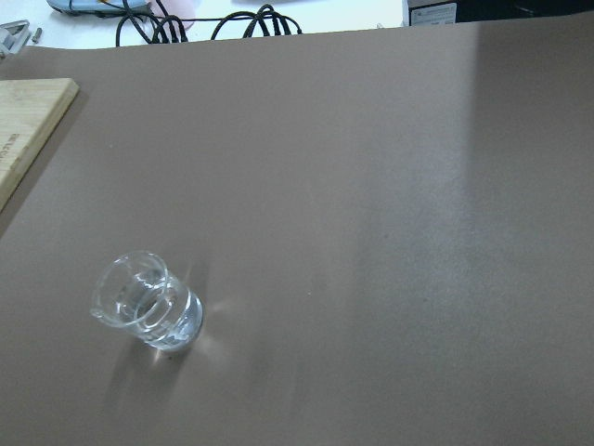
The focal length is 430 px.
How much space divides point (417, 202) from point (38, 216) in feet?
1.113

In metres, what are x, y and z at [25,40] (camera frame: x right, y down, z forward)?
(-0.501, -0.333, 0.785)

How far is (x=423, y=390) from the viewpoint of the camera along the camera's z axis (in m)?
0.249

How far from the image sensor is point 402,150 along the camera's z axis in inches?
13.47

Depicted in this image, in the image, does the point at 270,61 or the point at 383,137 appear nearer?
the point at 383,137

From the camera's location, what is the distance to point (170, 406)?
0.914 feet

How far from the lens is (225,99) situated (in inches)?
16.70

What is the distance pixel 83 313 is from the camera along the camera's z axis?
13.05 inches

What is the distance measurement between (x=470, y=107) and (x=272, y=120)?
0.169 m

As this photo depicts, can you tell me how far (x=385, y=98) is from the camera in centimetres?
37.5

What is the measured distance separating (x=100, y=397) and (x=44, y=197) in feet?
0.701

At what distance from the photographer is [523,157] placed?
1.030ft

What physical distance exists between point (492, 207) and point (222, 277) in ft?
0.655

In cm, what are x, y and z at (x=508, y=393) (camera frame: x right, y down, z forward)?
(11.7, 9.6, 23.8)

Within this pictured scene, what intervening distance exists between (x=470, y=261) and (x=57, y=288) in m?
0.319

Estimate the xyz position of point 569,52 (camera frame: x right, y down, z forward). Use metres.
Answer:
(0.226, -0.141, 0.355)

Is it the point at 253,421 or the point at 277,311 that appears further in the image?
the point at 277,311

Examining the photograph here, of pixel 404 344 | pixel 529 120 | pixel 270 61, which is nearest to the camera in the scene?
pixel 404 344

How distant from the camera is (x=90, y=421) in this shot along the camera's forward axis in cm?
28.6

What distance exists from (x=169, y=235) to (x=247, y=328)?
11.0 cm

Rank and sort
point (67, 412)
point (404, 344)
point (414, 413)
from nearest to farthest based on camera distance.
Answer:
1. point (414, 413)
2. point (404, 344)
3. point (67, 412)

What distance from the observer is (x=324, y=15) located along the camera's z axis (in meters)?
0.625

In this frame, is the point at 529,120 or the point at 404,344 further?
the point at 529,120
